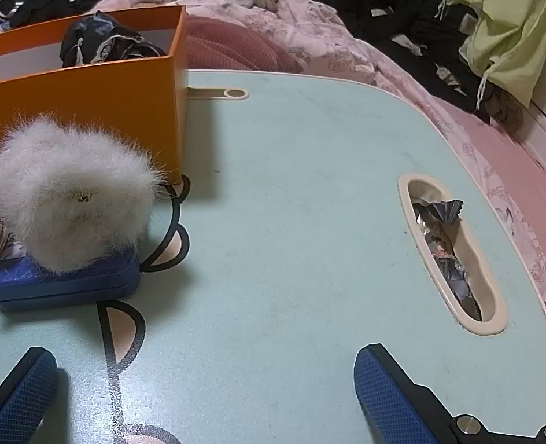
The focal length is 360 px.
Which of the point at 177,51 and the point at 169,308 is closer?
the point at 169,308

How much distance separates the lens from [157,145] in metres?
0.154

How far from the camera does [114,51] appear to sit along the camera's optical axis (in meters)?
0.173

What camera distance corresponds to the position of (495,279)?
0.157 m

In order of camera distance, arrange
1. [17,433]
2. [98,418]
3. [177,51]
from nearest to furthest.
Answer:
[17,433] < [98,418] < [177,51]

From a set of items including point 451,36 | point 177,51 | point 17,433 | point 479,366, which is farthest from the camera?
point 451,36

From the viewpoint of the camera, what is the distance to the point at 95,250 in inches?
4.23

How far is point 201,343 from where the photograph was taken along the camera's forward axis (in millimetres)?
115

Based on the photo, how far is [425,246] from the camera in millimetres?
165

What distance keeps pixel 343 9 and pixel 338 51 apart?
625 mm

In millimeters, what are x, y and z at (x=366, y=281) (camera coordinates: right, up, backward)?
(40, -24, -145)

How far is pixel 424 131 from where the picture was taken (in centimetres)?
25.6

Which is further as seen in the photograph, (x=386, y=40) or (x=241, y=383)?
(x=386, y=40)

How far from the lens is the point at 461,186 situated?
0.693 ft

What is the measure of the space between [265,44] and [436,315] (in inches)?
14.32

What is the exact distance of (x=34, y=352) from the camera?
0.085 m

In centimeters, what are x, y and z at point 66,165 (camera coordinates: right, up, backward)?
(-5.6, 1.6, -8.5)

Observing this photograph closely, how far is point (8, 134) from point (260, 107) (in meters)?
0.166

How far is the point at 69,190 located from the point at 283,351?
0.087 metres

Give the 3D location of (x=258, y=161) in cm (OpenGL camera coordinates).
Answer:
(-0.8, 3.4, -19.5)

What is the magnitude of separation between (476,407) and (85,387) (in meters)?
0.144
